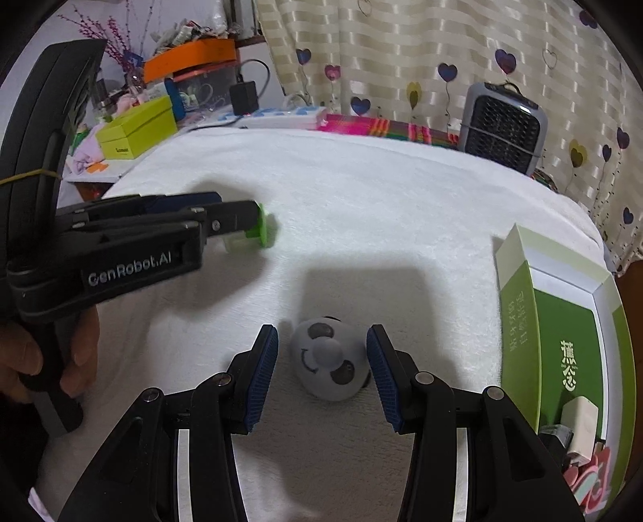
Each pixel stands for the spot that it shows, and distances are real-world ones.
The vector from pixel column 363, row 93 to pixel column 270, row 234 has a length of 0.491 m.
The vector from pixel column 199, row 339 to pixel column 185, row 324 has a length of 0.017 m.
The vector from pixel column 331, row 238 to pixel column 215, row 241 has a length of 0.093 m.
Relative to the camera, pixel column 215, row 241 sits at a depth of 0.186 m.
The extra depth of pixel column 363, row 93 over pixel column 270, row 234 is 0.275 m.
